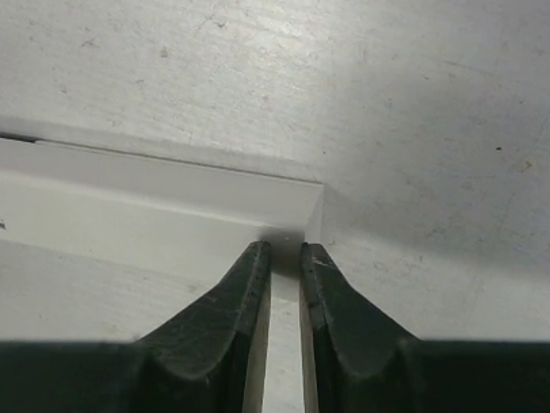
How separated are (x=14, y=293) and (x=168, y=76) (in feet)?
0.44

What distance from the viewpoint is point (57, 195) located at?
0.16 m

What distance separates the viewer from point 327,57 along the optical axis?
0.14m

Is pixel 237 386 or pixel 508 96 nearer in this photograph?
pixel 237 386

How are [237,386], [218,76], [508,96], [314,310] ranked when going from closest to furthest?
1. [237,386]
2. [314,310]
3. [508,96]
4. [218,76]

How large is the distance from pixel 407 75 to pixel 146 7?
75 millimetres

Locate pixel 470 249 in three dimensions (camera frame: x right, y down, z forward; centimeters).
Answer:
(5.9, 1.3, 16.0)

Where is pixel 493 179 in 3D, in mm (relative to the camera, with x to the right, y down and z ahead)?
(61, -8, 146)

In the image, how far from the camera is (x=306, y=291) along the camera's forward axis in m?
0.11

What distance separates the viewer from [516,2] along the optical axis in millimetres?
122

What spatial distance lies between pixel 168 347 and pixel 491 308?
125 mm

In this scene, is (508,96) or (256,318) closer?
(256,318)

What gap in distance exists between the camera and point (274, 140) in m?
0.16

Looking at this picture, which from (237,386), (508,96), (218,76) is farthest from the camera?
(218,76)

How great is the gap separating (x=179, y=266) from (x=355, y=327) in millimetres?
89

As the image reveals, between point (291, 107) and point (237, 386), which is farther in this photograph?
point (291, 107)

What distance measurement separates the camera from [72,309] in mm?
229

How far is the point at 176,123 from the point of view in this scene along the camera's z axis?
6.55 inches

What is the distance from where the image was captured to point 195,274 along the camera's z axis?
0.16m

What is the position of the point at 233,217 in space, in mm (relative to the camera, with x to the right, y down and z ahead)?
(-11, 3, 147)

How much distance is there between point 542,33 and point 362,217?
7.1cm

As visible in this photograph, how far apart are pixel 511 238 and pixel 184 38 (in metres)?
0.11

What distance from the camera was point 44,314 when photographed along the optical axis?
23.7cm
